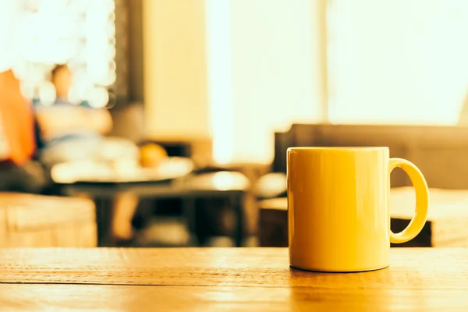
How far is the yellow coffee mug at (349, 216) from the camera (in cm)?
54.9
